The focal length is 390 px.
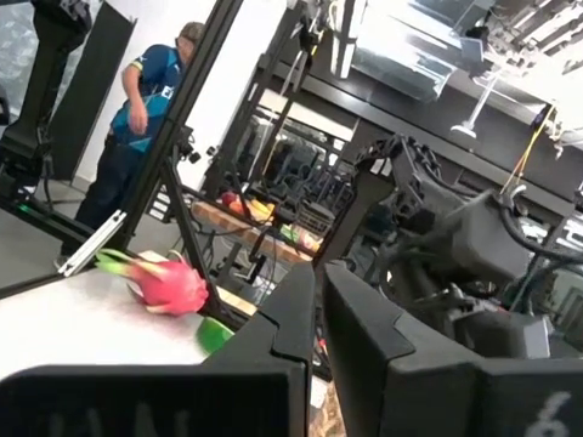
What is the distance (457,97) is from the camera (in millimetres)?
3927

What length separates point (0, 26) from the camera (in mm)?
2548

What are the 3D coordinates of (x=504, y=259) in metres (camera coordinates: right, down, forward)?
(0.162, 0.031, 0.300)

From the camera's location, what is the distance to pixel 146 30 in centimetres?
355.1

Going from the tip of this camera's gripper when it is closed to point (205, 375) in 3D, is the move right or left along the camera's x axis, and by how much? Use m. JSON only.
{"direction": "left", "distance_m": 0.017}

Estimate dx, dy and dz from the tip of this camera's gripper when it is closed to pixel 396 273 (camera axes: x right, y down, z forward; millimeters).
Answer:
(93, 36, 278)

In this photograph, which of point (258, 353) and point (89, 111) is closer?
point (258, 353)

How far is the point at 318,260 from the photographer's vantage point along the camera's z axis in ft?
2.301

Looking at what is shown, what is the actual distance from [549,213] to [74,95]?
454.7 cm

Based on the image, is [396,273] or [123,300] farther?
[123,300]

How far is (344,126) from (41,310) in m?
3.762

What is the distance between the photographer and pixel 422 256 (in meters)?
0.367

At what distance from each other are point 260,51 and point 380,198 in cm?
333.4

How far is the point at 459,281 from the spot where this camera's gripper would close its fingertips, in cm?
26.6

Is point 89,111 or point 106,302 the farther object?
point 89,111

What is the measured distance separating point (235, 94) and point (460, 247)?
3.577 m

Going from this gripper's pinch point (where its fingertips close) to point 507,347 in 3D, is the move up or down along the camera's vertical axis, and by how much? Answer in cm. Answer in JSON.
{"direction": "down", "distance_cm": 8.6}

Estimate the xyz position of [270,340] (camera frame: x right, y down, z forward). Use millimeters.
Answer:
(-3, 20, 64)

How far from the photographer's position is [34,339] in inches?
18.35

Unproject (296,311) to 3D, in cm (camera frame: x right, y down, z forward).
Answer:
(0.1, 1.8, 7.5)

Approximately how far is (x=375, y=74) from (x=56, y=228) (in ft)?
12.344

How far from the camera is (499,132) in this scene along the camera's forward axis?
3.909 meters

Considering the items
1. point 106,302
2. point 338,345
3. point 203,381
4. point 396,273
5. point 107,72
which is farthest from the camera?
point 107,72

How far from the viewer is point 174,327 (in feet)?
2.146

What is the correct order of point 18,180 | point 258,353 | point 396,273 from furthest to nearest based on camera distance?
point 18,180 → point 396,273 → point 258,353

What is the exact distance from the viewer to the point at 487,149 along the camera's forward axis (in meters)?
3.924

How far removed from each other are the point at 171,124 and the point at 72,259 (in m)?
0.292
